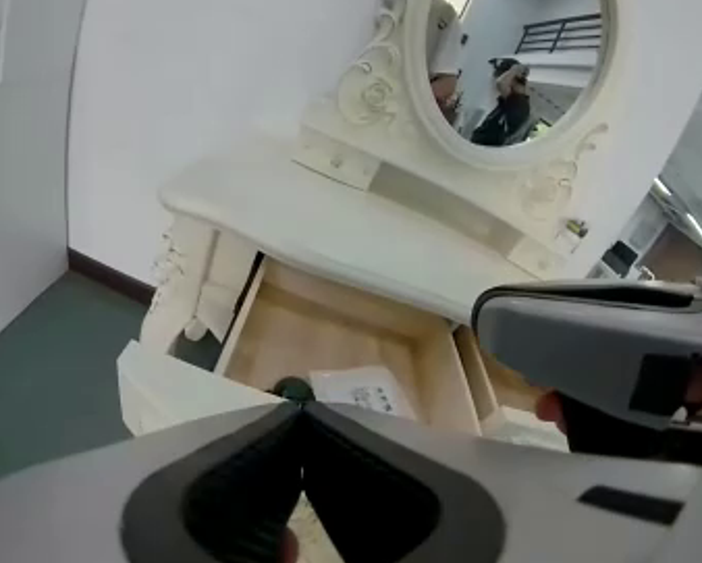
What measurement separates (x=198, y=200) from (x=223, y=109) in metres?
0.46

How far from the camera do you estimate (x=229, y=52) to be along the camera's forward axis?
1.927 feet

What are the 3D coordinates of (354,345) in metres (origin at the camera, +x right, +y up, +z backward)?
(0.006, -0.102, -0.497)

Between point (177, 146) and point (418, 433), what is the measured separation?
881 mm

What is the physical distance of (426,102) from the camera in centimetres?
63.6

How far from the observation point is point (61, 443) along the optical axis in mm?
567

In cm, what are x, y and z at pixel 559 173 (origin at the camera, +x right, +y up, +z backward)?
(55.1, 26.7, -73.5)

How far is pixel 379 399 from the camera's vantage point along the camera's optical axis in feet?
1.38

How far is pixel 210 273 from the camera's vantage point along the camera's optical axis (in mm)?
462

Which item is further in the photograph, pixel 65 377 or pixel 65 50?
pixel 65 377

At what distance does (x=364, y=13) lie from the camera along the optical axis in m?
0.55

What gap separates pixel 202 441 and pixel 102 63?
0.99m

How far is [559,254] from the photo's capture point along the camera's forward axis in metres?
0.74

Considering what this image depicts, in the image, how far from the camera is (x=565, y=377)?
0.309 feet

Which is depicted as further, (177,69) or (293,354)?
(177,69)

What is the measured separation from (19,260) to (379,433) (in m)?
1.16

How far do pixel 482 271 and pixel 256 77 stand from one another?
0.67 meters

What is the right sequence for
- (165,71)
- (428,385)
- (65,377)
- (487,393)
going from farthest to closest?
(65,377), (165,71), (428,385), (487,393)

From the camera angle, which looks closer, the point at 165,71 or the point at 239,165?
the point at 239,165

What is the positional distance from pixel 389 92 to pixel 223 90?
1.305 feet

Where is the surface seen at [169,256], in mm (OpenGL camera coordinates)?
(-264, 34, -408)

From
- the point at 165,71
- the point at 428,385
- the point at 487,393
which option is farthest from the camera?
the point at 165,71

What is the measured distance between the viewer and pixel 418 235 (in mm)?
605
